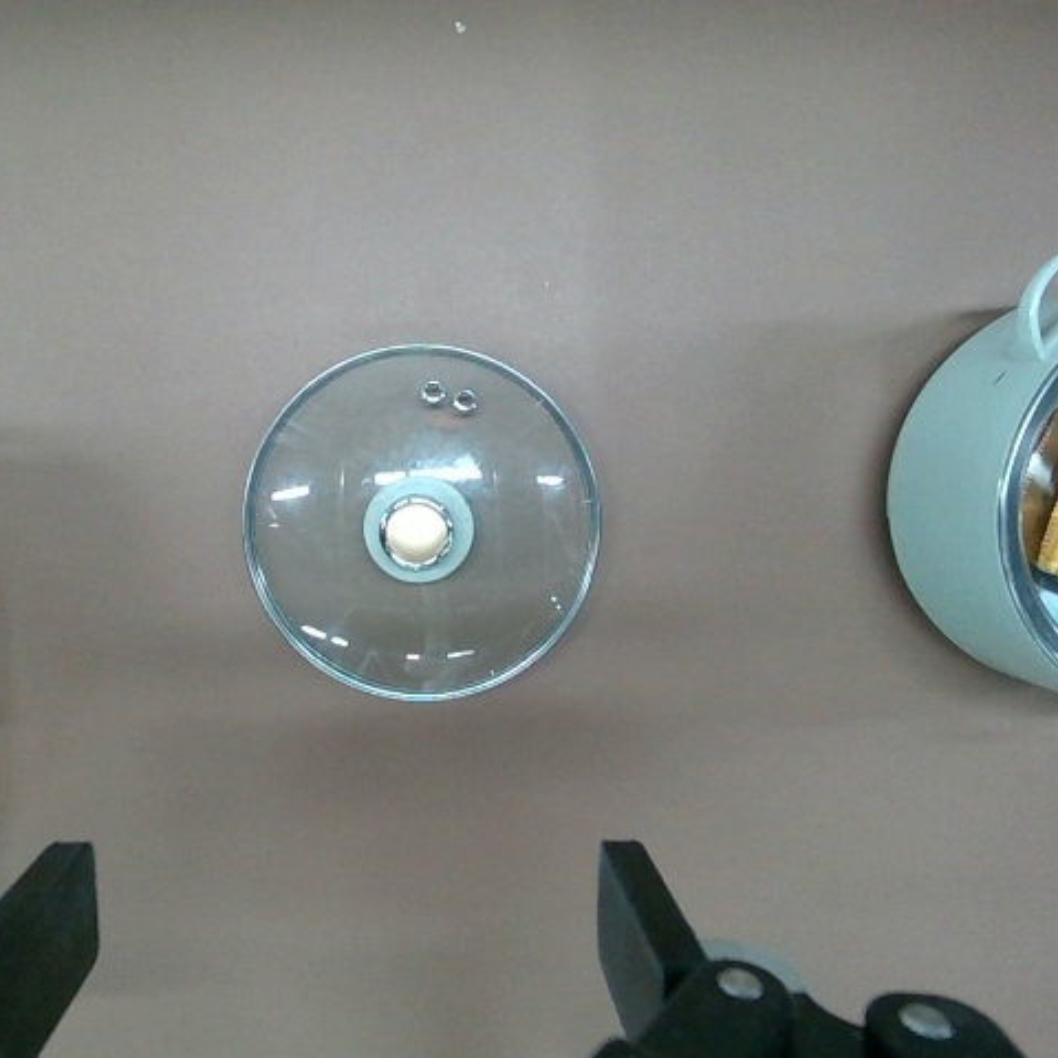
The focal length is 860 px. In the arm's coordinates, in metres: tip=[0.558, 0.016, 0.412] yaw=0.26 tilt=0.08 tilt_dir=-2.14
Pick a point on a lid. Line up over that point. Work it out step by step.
Lid: at (424, 490)
Spot straight below the gripper: (421, 557)
Offset right in the picture ≈ 0.001 m
Offset up in the picture ≈ 0.039 m
Picture right, in the arm's axes = (cos(yaw), sin(yaw)) = (cos(0.26), sin(0.26)) = (0.966, 0.257)
Picture up, in the arm's axes = (-sin(yaw), cos(yaw)) = (-0.257, 0.966)
Move = offset right × picture right + offset up × picture up = 0.001 × (0.966, 0.257) + 0.039 × (-0.257, 0.966) = (-0.009, 0.038) m
New position = tip + move = (0.558, 0.016) + (-0.009, 0.038) = (0.549, 0.054) m
Distance to move = √((-0.009)² + 0.038²) = 0.039 m
Lined up already (within 0.02 m)? 0.039 ≥ 0.02, so no
